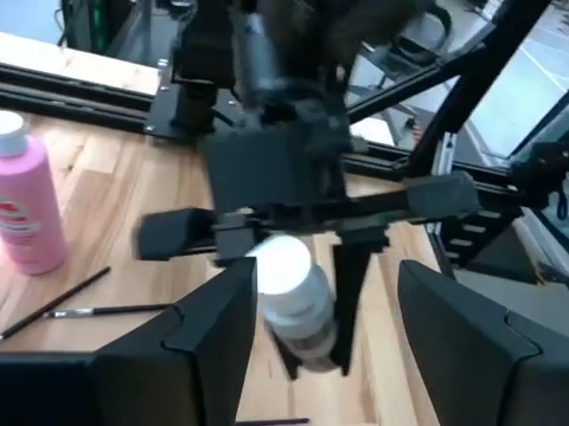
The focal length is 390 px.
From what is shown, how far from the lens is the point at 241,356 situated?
0.088 metres

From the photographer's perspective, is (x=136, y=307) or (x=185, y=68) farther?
(x=185, y=68)

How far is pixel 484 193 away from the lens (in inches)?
25.89

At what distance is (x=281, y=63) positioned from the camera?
19.9cm

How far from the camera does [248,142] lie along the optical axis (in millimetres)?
159

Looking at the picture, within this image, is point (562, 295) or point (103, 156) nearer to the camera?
point (103, 156)

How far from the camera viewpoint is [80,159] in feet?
1.613

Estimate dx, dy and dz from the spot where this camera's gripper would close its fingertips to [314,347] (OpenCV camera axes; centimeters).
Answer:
(0.1, 4.4, 7.3)

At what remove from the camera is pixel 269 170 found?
160mm

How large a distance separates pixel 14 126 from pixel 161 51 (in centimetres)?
205.1

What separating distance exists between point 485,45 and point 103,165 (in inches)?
19.71

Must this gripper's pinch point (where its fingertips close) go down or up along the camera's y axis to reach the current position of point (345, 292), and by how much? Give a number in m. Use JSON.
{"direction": "down", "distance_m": 0.022}

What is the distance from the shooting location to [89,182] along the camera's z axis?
1.544 feet

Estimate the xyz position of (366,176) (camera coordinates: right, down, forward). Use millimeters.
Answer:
(135, -59, 625)

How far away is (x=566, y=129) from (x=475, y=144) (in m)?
1.932

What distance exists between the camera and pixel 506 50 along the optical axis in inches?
18.23

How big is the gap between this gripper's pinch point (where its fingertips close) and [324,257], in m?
0.380

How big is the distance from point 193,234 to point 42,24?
2.635 meters

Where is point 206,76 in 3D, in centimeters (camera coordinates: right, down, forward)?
(-9.8, -17.4, 49.1)

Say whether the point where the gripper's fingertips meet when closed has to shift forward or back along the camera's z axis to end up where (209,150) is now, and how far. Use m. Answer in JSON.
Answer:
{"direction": "forward", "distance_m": 0.054}

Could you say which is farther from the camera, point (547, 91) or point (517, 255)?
point (547, 91)

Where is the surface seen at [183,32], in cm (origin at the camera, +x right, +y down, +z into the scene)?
(-11.7, -20.8, 44.6)

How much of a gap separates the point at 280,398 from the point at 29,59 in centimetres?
60.9

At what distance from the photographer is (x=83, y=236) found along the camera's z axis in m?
0.420

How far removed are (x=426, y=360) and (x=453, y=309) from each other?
20 mm

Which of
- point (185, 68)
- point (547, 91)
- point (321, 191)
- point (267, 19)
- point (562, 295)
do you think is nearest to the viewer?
point (321, 191)

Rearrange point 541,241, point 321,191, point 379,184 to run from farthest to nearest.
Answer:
point 541,241
point 379,184
point 321,191
